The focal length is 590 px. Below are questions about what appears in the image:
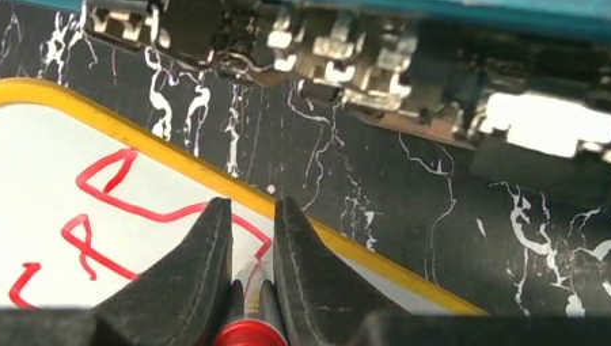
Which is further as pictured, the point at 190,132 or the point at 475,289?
the point at 190,132

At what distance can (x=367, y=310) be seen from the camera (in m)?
0.083

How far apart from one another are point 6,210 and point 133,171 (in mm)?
38

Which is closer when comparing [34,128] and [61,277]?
[34,128]

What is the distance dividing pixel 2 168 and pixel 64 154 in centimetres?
1.8

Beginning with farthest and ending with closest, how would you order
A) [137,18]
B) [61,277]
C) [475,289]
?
[475,289] → [61,277] → [137,18]

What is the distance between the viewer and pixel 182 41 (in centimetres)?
6.4

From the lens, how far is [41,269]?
17.6cm

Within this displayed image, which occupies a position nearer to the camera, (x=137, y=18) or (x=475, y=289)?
(x=137, y=18)

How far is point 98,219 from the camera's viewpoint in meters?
0.173

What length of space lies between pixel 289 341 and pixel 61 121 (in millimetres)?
102

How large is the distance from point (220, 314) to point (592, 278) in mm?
263

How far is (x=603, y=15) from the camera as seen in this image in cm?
3.2

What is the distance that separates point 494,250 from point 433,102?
0.299m

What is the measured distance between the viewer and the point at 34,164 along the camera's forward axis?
0.522 feet

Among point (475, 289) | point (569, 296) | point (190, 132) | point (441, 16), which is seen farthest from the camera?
point (190, 132)

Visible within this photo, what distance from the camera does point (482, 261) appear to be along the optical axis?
335mm

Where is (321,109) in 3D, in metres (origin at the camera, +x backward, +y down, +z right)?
(-0.402, -0.044, 0.010)

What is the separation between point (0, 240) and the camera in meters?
0.168

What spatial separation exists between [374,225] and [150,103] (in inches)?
8.96

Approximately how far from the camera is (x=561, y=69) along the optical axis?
0.051 meters

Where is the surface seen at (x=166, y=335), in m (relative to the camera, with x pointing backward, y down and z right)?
(-0.068, 0.019, -0.016)

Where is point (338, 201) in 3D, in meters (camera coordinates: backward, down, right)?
(-0.385, 0.018, 0.020)
